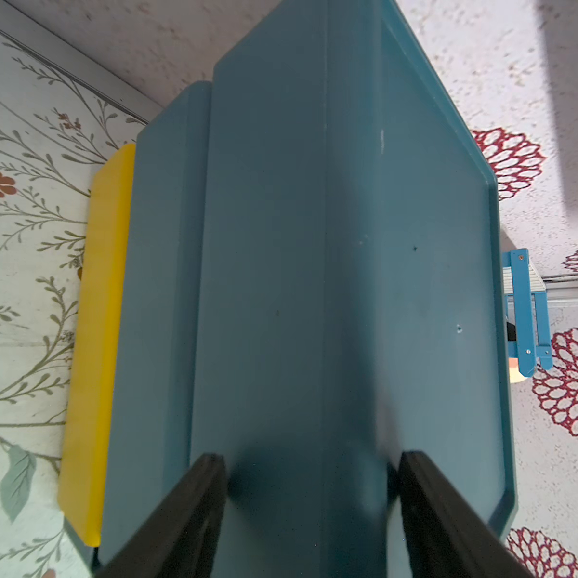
<question>How far ahead of the fingertips is the yellow board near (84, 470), measured along the gripper's pointing direction? Reply in plain English.</question>
<answer>Estimated 4.7 centimetres.</answer>
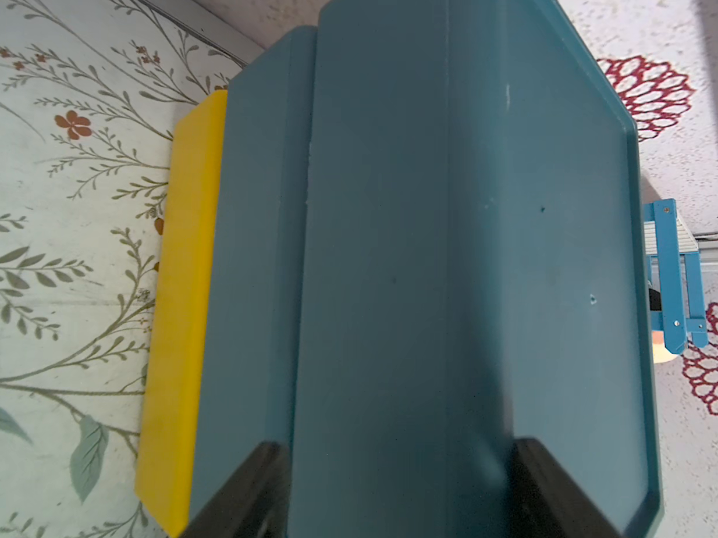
<question>How far ahead of the fingertips is the yellow board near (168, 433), measured along the gripper's pointing direction? Reply in plain English.</question>
<answer>Estimated 6.1 centimetres.</answer>
